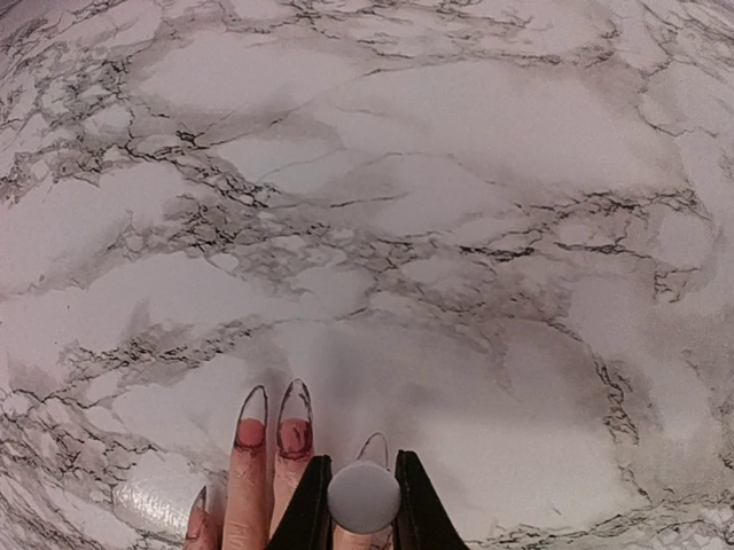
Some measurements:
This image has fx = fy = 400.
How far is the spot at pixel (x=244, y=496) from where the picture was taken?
~12.7 cm
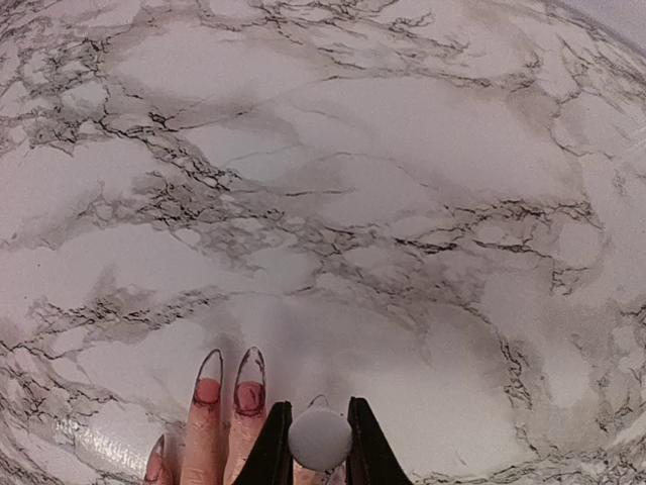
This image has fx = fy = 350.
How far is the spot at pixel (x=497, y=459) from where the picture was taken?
~13.8 cm
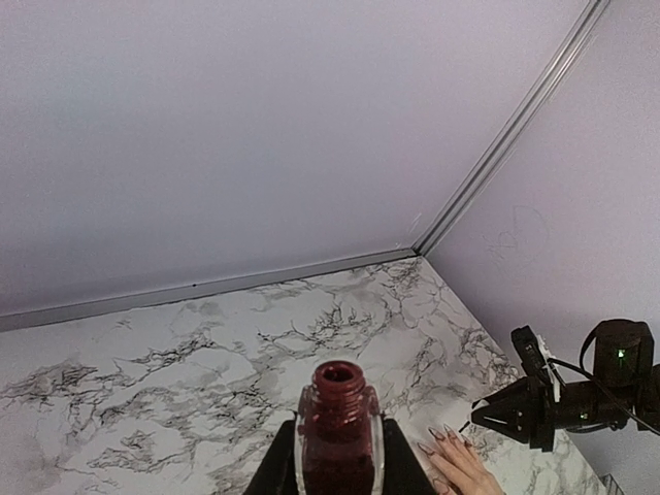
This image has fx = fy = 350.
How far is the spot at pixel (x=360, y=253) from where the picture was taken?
~68.1 cm
